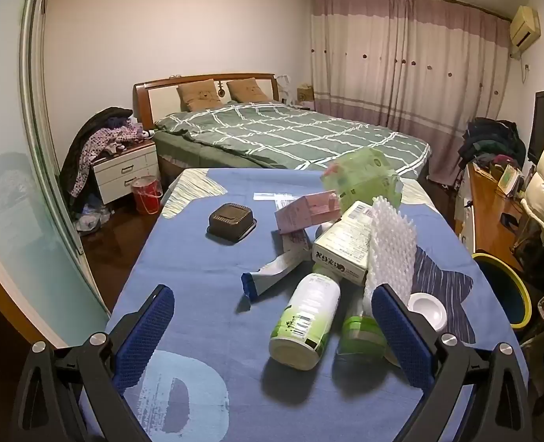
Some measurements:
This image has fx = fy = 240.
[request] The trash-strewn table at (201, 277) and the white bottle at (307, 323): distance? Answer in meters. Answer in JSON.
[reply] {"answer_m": 0.17}
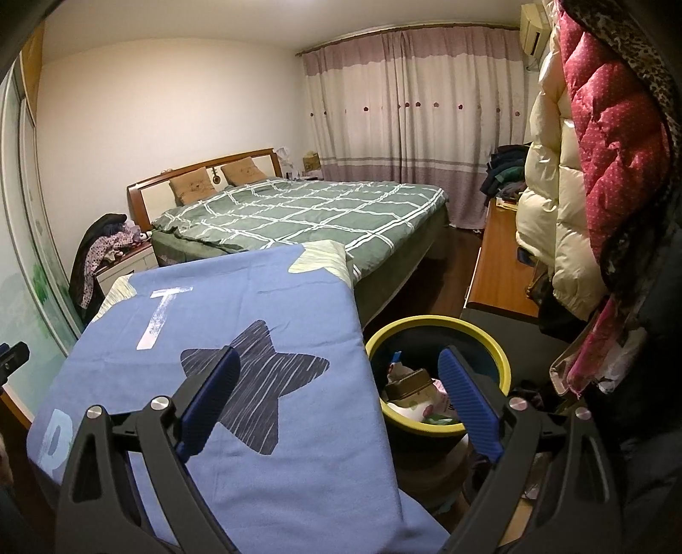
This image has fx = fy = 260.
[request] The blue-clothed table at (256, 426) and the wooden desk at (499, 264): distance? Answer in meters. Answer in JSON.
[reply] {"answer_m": 0.94}
